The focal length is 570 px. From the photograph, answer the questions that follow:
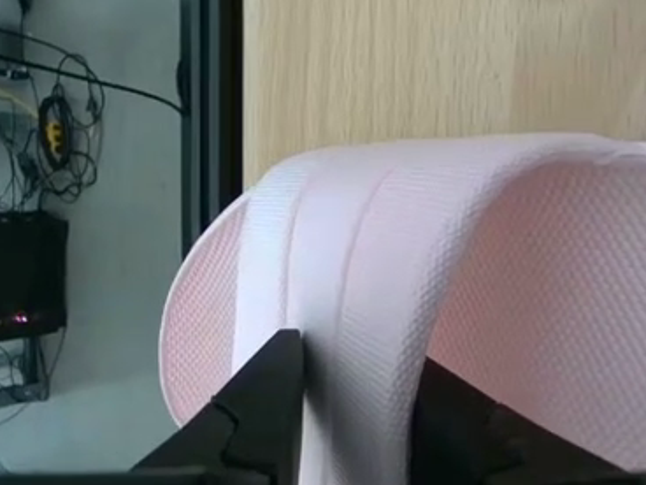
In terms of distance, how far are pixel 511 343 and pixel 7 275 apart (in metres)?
2.211

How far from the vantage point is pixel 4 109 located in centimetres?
217.4

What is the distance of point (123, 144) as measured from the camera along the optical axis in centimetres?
183.9

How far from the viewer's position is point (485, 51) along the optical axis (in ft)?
0.441

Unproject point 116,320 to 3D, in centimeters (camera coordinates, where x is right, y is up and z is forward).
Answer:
(-72.3, -27.3, 193.6)

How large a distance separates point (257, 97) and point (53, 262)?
2173 millimetres

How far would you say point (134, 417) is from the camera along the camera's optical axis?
1.902 m

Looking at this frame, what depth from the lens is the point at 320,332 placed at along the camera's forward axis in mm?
105

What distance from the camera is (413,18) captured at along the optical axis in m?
0.145

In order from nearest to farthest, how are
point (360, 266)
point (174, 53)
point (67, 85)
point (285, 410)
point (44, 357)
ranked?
point (285, 410)
point (360, 266)
point (174, 53)
point (67, 85)
point (44, 357)

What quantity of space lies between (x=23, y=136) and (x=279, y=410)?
8.111 ft

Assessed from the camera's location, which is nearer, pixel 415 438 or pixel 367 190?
pixel 415 438

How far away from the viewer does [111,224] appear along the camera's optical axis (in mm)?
1918

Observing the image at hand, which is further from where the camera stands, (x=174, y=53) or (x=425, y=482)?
(x=174, y=53)

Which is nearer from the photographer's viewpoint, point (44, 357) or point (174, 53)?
point (174, 53)

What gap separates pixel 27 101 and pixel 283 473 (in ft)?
8.089

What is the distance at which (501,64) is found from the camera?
0.434 ft

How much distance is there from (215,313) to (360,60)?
0.259ft

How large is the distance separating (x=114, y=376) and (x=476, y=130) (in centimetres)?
205.6

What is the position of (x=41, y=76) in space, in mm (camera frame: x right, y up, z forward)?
(-1092, 642, 2147)

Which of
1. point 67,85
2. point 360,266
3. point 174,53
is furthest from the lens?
point 67,85

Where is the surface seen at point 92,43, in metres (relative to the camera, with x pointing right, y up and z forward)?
(-0.790, 0.680, 1.908)

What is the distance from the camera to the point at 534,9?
12.7 centimetres
